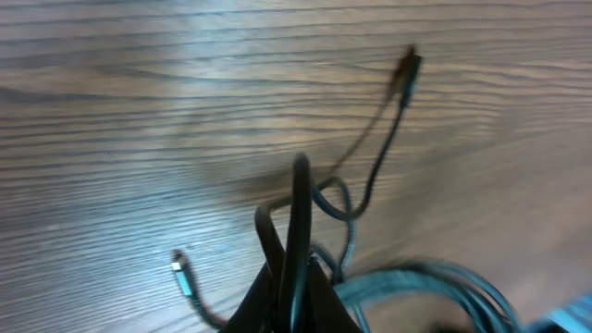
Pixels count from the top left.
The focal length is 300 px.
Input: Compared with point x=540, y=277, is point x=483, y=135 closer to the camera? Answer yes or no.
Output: yes
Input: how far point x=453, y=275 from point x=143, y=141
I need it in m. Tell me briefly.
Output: A string stretched from point x=453, y=275 to point x=143, y=141 would measure 0.360 m.
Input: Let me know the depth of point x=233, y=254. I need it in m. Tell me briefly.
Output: The z-distance from the camera to point x=233, y=254 is 0.220 m.
